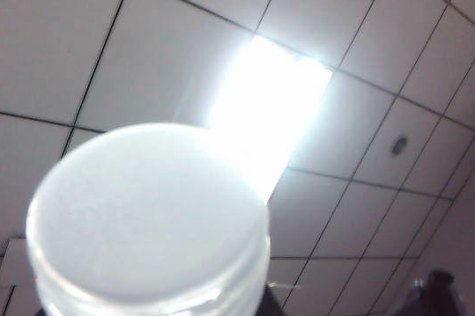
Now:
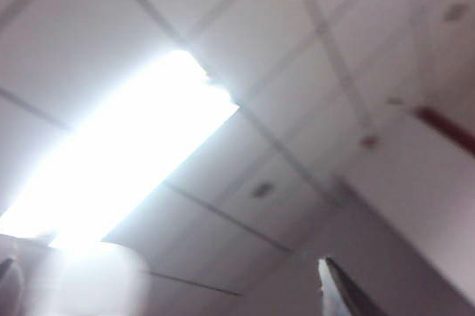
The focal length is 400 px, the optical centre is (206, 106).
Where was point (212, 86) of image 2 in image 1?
[299, 61]
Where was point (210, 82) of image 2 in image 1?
[294, 58]
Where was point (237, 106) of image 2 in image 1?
[331, 72]
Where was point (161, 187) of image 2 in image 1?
[284, 173]
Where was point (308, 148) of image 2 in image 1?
[427, 85]
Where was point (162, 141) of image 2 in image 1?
[268, 129]
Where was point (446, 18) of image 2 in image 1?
out of view
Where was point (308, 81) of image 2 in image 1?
[400, 15]
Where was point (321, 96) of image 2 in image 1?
[421, 26]
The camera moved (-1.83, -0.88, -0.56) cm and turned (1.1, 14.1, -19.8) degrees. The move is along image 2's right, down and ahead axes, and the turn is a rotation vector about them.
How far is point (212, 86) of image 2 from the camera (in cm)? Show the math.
In image 1: (299, 61)
Lens distortion: small
Without the rotation = (299, 61) rotated by (-1.1, -14.1, 19.8) degrees = (209, 86)
Parallax in x = 209 − 212 = -3 px, too small to triangulate
Depth by eye ≈ 198.2 cm
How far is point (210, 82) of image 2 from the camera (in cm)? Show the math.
In image 1: (294, 58)
Lens distortion: small
Without the rotation = (294, 58) rotated by (-1.1, -14.1, 19.8) degrees = (205, 82)
Parallax in x = 205 − 210 = -5 px, too small to triangulate
Depth by eye ≈ 195.9 cm
